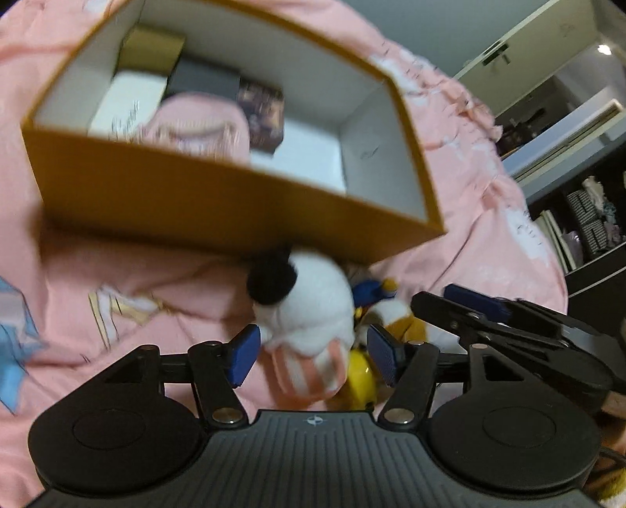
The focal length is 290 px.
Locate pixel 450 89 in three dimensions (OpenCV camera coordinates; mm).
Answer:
(538, -673, 917)

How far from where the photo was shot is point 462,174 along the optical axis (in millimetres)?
537

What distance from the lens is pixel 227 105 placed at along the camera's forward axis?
0.703ft

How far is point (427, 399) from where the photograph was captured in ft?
0.211

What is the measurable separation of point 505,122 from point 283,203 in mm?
4854

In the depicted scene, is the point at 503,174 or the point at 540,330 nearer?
the point at 540,330

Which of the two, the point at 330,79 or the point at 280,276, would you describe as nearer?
the point at 280,276

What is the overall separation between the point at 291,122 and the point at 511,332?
315mm

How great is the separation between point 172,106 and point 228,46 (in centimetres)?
11.0

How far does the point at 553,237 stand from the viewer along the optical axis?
1.552 m

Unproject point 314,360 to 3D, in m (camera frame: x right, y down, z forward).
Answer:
(0.000, 0.064, 0.177)

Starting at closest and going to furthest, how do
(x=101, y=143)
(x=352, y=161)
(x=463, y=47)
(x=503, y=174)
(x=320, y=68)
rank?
(x=101, y=143) < (x=320, y=68) < (x=352, y=161) < (x=503, y=174) < (x=463, y=47)

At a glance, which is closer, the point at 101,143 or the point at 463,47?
the point at 101,143

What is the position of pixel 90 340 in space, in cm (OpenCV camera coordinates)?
(-14.0, 5.1, 13.7)

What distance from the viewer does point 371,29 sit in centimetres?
54.4

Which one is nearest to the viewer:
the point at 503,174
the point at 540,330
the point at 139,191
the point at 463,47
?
the point at 139,191

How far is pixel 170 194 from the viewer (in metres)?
0.129

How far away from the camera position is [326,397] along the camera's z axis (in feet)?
0.606

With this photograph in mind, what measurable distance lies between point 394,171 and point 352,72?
0.423 ft

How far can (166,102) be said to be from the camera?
18.8 cm

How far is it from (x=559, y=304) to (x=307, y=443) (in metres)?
0.552

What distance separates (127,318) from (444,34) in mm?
2272

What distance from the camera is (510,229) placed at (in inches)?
14.57
